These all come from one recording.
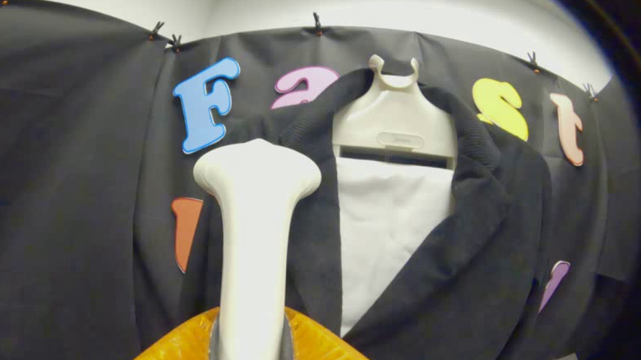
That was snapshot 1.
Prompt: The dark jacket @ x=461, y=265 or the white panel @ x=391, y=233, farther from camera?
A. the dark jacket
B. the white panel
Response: B

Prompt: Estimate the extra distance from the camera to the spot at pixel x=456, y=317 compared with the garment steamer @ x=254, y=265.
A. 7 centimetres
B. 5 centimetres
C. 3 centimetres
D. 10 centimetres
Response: A

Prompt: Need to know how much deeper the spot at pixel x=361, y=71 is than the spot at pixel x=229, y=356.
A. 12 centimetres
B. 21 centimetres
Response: B

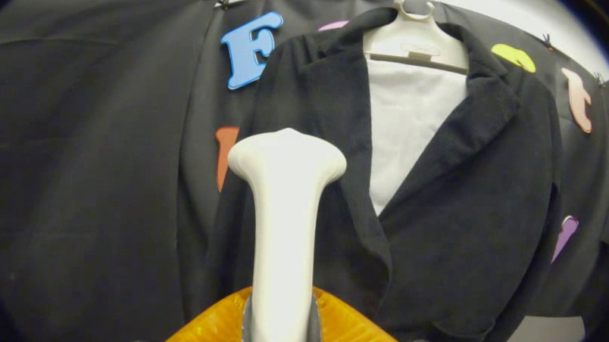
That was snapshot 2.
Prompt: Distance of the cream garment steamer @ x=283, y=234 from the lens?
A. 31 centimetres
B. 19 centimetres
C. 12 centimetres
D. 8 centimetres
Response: C

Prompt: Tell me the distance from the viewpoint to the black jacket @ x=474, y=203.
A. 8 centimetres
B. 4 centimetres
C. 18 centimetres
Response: C

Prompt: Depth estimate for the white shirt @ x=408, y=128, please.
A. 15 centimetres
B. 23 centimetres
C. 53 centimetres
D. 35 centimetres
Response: B

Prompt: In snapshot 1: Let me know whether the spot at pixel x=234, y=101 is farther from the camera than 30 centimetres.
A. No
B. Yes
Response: B

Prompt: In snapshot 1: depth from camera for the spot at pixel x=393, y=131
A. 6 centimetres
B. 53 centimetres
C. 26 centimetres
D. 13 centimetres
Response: C

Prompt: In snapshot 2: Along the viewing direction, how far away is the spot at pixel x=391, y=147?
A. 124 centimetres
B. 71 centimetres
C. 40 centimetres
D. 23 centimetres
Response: D

